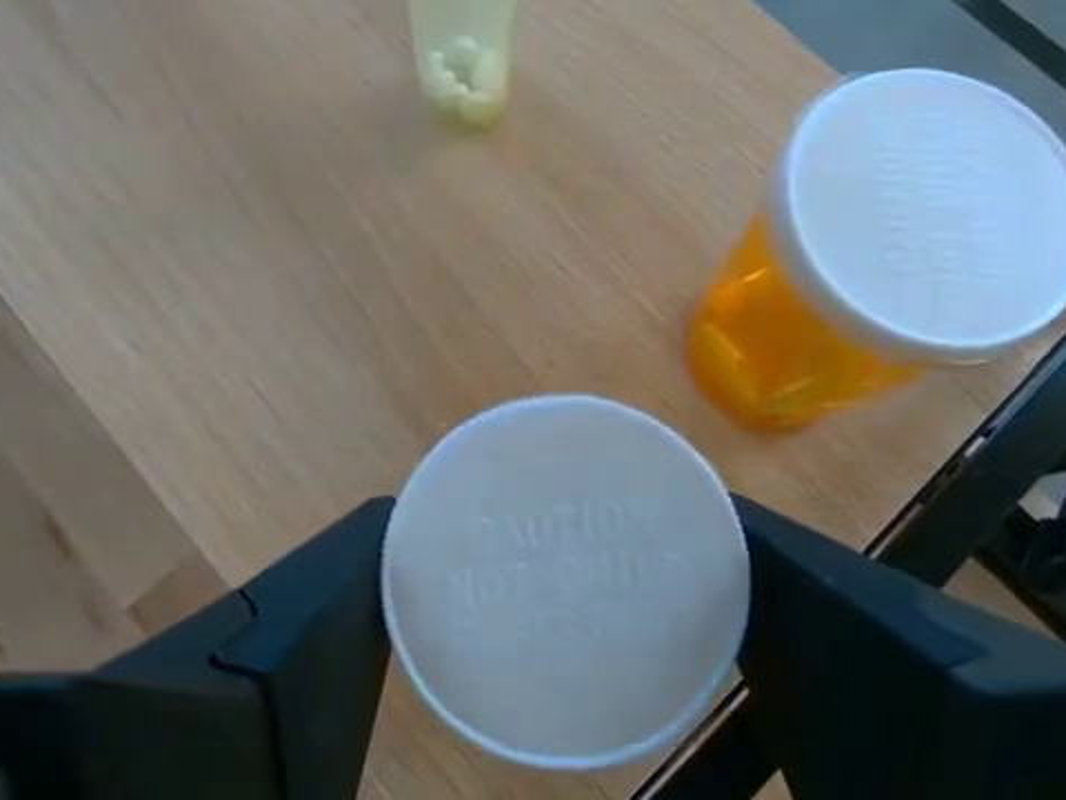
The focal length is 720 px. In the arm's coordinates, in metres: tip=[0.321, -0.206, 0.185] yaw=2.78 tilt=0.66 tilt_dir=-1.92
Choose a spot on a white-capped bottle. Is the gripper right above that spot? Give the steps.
White-capped bottle: pixel (565, 572)
Where the gripper would land: (567, 524)
Gap right in the picture ≈ -0.003 m
Gap up in the picture ≈ -0.009 m
Picture right, in the arm's axes = (cos(yaw), sin(yaw)) = (cos(2.78), sin(2.78)) = (-0.935, 0.354)
Picture up, in the arm's axes = (-sin(yaw), cos(yaw)) = (-0.354, -0.935)
Move = gap right * picture right + gap up * picture up = -0.003 * (-0.935, 0.354) + (-0.009) * (-0.354, -0.935) = (0.006, 0.007) m
New position = tip + move = (0.321, -0.206) + (0.006, 0.007) = (0.327, -0.199) m
Distance to move = sqrt(0.006^2 + 0.007^2) = 0.009 m
Lined up (within 0.02 m)? 0.009 < 0.02, so yes
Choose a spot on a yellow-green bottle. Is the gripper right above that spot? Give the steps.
Yellow-green bottle: pixel (465, 54)
Where the gripper would land: (567, 524)
Gap right in the picture ≈ -0.020 m
Gap up in the picture ≈ 0.111 m
Picture right, in the arm's axes = (cos(yaw), sin(yaw)) = (cos(2.78), sin(2.78)) = (-0.935, 0.354)
Picture up, in the arm's axes = (-sin(yaw), cos(yaw)) = (-0.354, -0.935)
Move = gap right * picture right + gap up * picture up = -0.020 * (-0.935, 0.354) + 0.111 * (-0.354, -0.935) = (-0.021, -0.111) m
New position = tip + move = (0.321, -0.206) + (-0.021, -0.111) = (0.300, -0.317) m
Distance to move = sqrt((-0.021)^2 + (-0.111)^2) = 0.113 m
Lined up (within 0.02 m)? 0.113 >= 0.02, so no
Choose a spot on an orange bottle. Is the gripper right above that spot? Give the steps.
Orange bottle: pixel (885, 245)
Where the gripper would land: (567, 524)
Gap right in the picture ≈ 0.042 m
Gap up in the picture ≈ 0.035 m
Picture right, in the arm's axes = (cos(yaw), sin(yaw)) = (cos(2.78), sin(2.78)) = (-0.935, 0.354)
Picture up, in the arm's axes = (-sin(yaw), cos(yaw)) = (-0.354, -0.935)
Move = gap right * picture right + gap up * picture up = 0.042 * (-0.935, 0.354) + 0.035 * (-0.354, -0.935) = (-0.052, -0.018) m
New position = tip + move = (0.321, -0.206) + (-0.052, -0.018) = (0.269, -0.224) m
Distance to move = sqrt((-0.052)^2 + (-0.018)^2) = 0.055 m
Lined up (within 0.02 m)? 0.055 >= 0.02, so no
